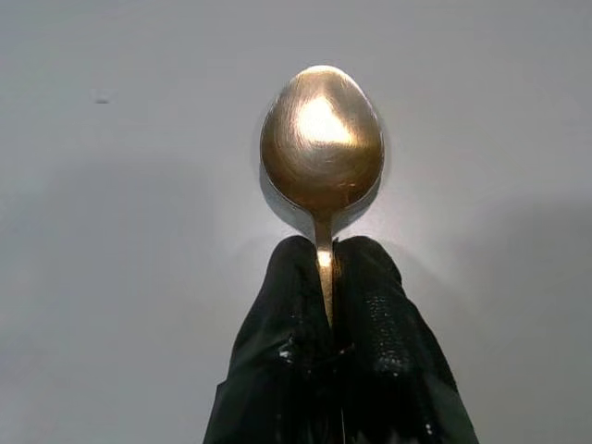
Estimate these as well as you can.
Tell which is farther away: the point at (163,148) or the point at (468,313).
Answer: the point at (163,148)
what depth is the point at (454,295) at
Give it in cm. Round it. Say it as you would aloud.
Answer: eleven centimetres
The point at (277,144) is less than 6 centimetres from camera, true?
Answer: no
Camera-to-point at (152,152) range? Give it in cm. Round it. Say it as you would aloud.
Answer: thirteen centimetres
Compute the depth of the point at (279,159) in camera coordinates. Give it in cm. Round it. Say it as you would aloud.
Answer: eleven centimetres
How far off is the point at (429,121) from whoever took this picture? Give it in cm. Round it. Say it as you would aloud.
Answer: thirteen centimetres
